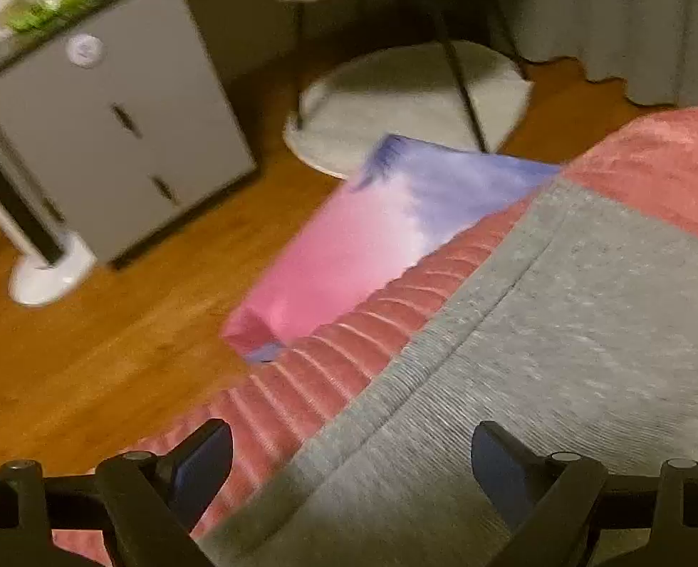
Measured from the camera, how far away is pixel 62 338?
40.91 inches

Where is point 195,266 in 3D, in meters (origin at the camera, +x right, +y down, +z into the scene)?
(-0.316, -0.038, 1.074)

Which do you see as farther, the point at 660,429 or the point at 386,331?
the point at 386,331

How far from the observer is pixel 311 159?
1.155 metres

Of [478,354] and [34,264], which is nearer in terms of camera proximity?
[478,354]

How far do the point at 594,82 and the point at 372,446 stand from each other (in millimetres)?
1296

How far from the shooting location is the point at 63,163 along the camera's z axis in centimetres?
89.1

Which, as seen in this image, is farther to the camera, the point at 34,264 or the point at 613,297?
the point at 34,264

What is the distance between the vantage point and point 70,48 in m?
0.779

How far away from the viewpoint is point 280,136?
4.269 feet

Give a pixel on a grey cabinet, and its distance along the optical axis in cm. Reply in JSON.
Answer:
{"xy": [115, 129], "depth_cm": 91.7}

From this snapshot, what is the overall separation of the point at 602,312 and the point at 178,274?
994 mm

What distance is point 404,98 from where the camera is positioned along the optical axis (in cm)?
119.8

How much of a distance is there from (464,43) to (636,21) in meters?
0.506

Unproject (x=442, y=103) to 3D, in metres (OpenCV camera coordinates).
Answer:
(0.212, -0.411, 1.159)

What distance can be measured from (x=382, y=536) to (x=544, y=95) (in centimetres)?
125.0

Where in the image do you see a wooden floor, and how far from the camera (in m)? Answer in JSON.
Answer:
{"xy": [23, 350], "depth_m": 1.052}

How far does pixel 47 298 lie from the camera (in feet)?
3.675

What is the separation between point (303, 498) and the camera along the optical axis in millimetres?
164
